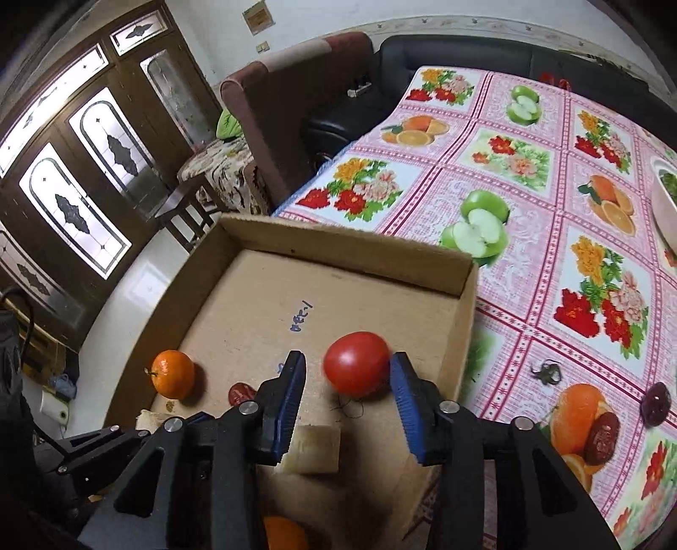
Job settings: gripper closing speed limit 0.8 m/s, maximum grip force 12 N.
What distance separates the shallow cardboard box near (347,250) from the camera? No need to be exact.
=> ~0.16 metres.
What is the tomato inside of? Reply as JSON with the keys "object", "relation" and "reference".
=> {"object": "tomato", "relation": "in", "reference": "cardboard box"}
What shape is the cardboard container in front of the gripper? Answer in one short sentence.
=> It is a rectangular box with low sides and an open top.
Find which of the spot at (131,374) and the spot at (320,444) lies farther from the camera.
=> The spot at (131,374).
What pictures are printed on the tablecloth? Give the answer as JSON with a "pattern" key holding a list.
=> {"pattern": ["flowers", "green apples", "oranges"]}
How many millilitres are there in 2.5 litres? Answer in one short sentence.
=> There are 2500 millilitres in 2.5 litres.
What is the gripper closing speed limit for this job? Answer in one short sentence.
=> The gripper closing speed limit is 0.8 m/s.
